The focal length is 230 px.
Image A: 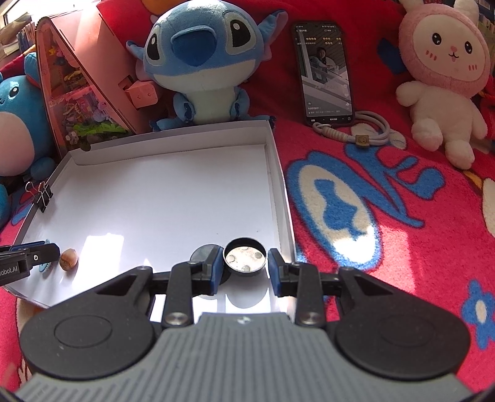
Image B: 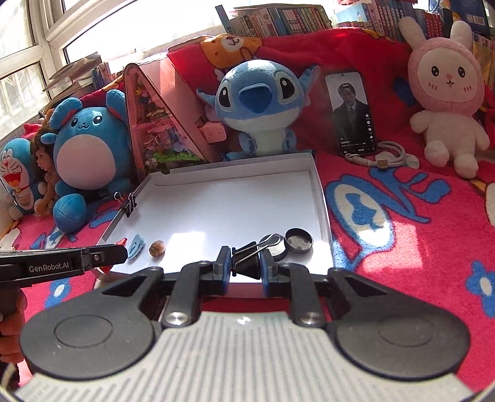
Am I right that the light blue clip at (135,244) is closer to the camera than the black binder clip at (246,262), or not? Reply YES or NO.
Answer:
NO.
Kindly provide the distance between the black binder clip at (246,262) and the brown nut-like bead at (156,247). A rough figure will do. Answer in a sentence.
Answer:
From the black binder clip at (246,262) to the brown nut-like bead at (156,247) it is 18 centimetres.
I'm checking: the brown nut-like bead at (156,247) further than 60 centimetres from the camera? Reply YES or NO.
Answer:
NO.
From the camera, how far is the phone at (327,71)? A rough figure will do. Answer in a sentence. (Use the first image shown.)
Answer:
The phone at (327,71) lies at roughly 28 centimetres from the camera.
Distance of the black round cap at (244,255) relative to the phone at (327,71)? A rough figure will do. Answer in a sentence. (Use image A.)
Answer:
The estimated distance from the black round cap at (244,255) to the phone at (327,71) is 28 centimetres.
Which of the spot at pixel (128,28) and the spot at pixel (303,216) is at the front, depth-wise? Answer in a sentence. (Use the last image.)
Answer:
From the camera's viewpoint, the closer of the spot at pixel (128,28) and the spot at pixel (303,216) is the spot at pixel (303,216).
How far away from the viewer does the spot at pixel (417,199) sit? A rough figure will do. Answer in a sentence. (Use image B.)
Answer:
The depth of the spot at pixel (417,199) is 26 centimetres.
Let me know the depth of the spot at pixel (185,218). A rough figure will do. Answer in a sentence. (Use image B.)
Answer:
The distance between the camera and the spot at pixel (185,218) comes out to 33 centimetres.
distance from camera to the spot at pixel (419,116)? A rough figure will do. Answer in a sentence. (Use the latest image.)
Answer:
The spot at pixel (419,116) lies at roughly 32 centimetres from the camera.
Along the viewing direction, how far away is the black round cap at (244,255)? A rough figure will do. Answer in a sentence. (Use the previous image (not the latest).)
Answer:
The black round cap at (244,255) is at a depth of 18 centimetres.
